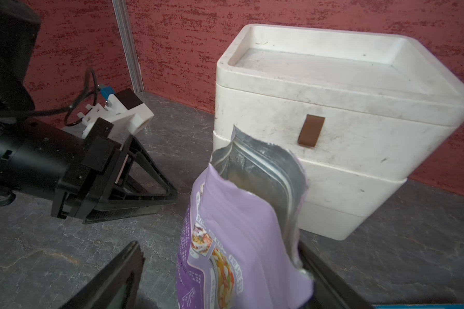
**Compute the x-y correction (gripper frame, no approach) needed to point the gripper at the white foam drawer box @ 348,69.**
20.3 centimeters to the right / 7.3 centimeters up

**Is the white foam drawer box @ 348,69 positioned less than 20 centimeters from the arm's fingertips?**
No

